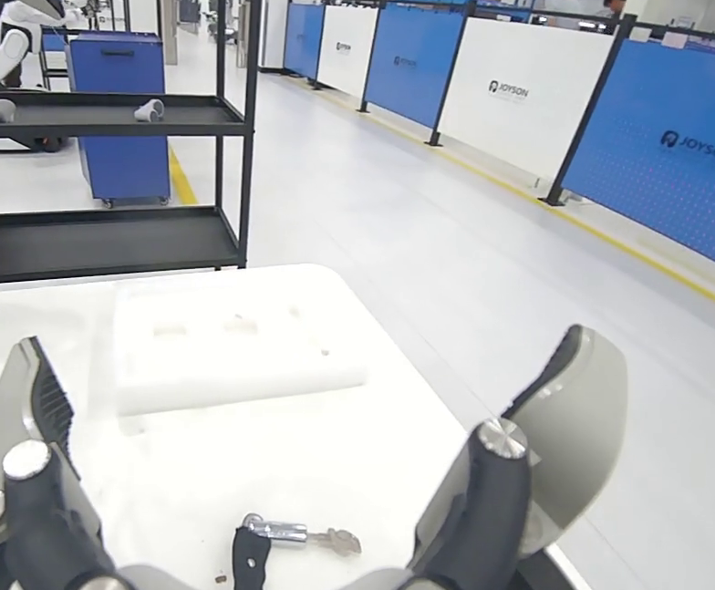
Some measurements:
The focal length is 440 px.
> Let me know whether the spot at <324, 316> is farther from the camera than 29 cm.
yes
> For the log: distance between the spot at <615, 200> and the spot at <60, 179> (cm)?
347.1 cm
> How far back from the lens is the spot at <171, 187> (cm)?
225.6 cm
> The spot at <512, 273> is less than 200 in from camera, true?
yes
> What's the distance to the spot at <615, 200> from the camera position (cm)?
314.1 cm
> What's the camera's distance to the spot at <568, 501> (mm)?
79 mm
